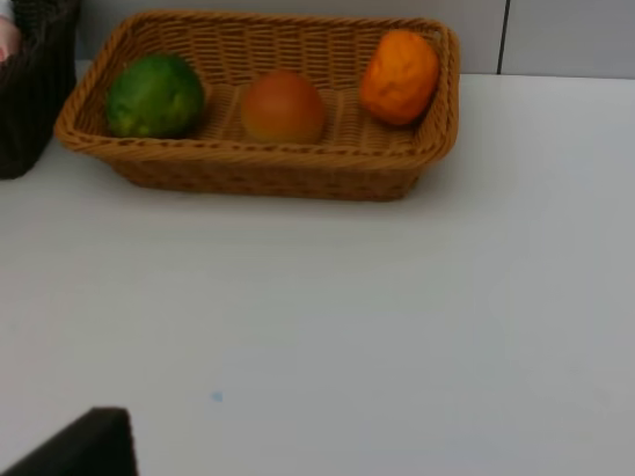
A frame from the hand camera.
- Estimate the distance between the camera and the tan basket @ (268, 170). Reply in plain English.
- 0.521 metres, roughly.
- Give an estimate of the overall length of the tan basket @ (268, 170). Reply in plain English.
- close to 0.301 metres
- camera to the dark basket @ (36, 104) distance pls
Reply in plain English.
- Somewhere near 0.574 metres.
